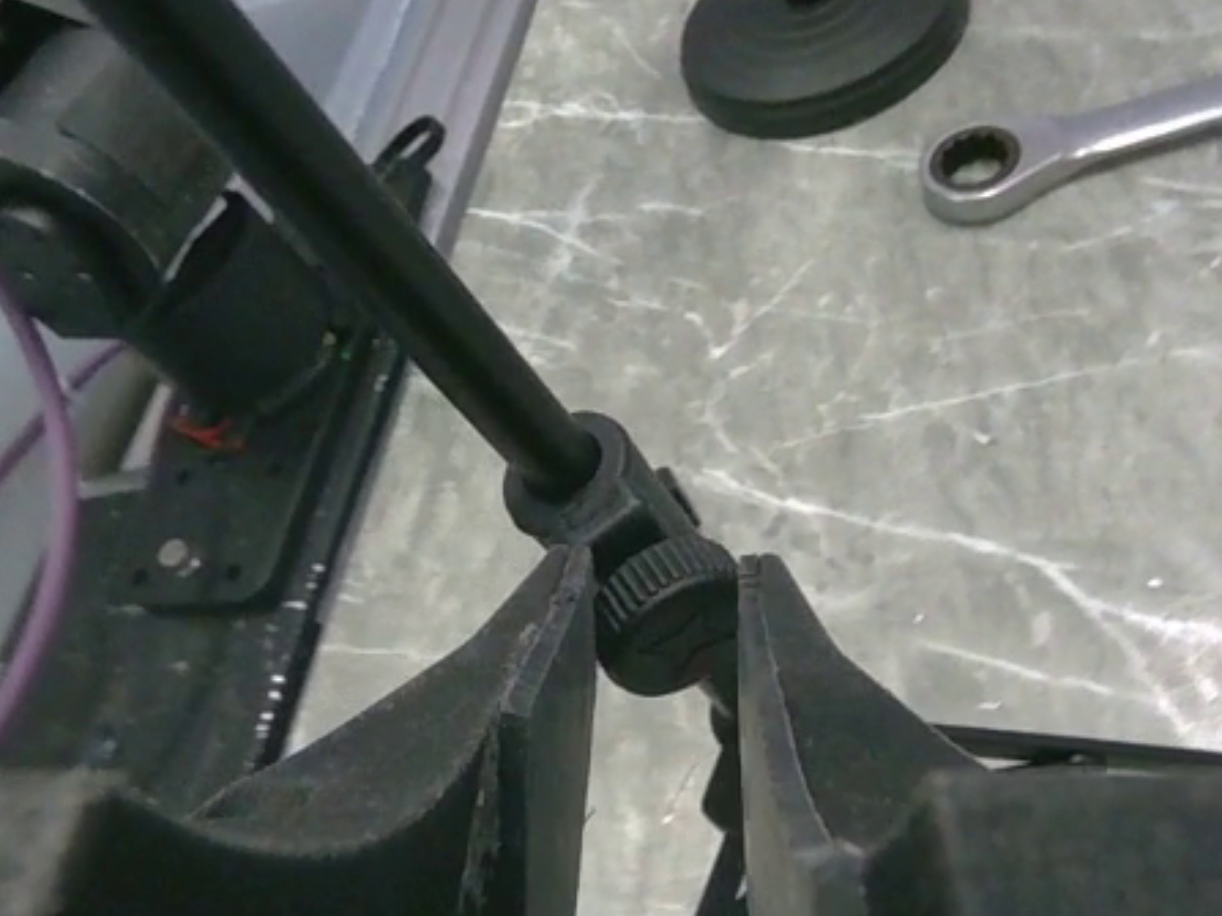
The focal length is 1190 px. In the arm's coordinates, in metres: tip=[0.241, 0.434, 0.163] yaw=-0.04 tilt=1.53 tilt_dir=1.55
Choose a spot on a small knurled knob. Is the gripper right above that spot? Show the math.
Small knurled knob: pixel (671, 589)
Where the gripper would land: (667, 581)
Gap right in the image ≈ 0.005 m
Gap up in the image ≈ -0.009 m
Image right, in the arm's axes = (cos(yaw), sin(yaw)) = (cos(-0.04), sin(-0.04)) = (0.999, -0.040)
Image up, in the arm's axes = (-sin(yaw), cos(yaw)) = (0.040, 0.999)
Move = gap right × image right + gap up × image up = 0.005 × (0.999, -0.040) + (-0.009) × (0.040, 0.999) = (0.005, -0.009) m
Goal = tip + move = (0.241, 0.434) + (0.005, -0.009) = (0.246, 0.425) m
Length of the move = √(0.005² + (-0.009)²) = 0.010 m
Lined up (within 0.02 m)? 0.010 < 0.02, so yes
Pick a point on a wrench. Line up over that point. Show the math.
Wrench: pixel (993, 162)
Where the gripper would land: (667, 581)
Gap right in the image ≈ 0.051 m
Gap up in the image ≈ 0.227 m
Image right, in the arm's axes = (cos(yaw), sin(yaw)) = (cos(-0.04), sin(-0.04)) = (0.999, -0.040)
Image up, in the arm's axes = (-sin(yaw), cos(yaw)) = (0.040, 0.999)
Move = gap right × image right + gap up × image up = 0.051 × (0.999, -0.040) + 0.227 × (0.040, 0.999) = (0.060, 0.225) m
Goal = tip + move = (0.241, 0.434) + (0.060, 0.225) = (0.301, 0.659) m
Length of the move = √(0.060² + 0.225²) = 0.233 m
Lined up to begin with (within 0.02 m)? 0.233 ≥ 0.02, so no
